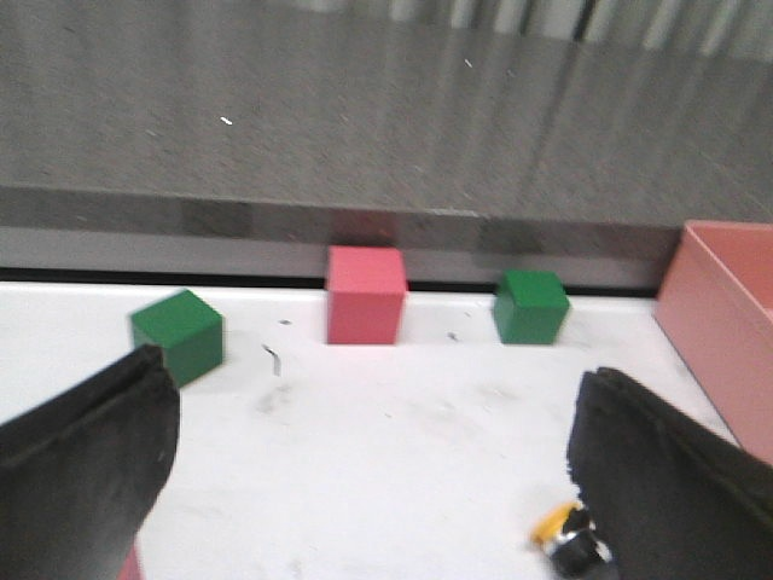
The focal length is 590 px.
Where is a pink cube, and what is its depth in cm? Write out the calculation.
Location: (366, 284)
Opposite edges: (366, 248), (366, 343)
Size in pixels = 343 - 248 = 95 px
Physical size ≈ 8.0 cm
Depth = focal length · physical size / size in pixels = 590 · 8.0 / 95 = 49.7 cm
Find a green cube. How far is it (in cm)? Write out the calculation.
Location: (181, 323)
Opposite edges: (162, 300), (200, 374)
Size in pixels = √((200 - 162)² + (374 - 300)²) = 83 px
Physical size ≈ 6.1 cm
Depth = focal length · physical size / size in pixels = 590 · 6.1 / 83 = 43.4 cm
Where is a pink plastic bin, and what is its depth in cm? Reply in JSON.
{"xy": [715, 301], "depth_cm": 48.7}
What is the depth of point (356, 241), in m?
0.52
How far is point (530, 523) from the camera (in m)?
0.39
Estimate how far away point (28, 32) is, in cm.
71.3
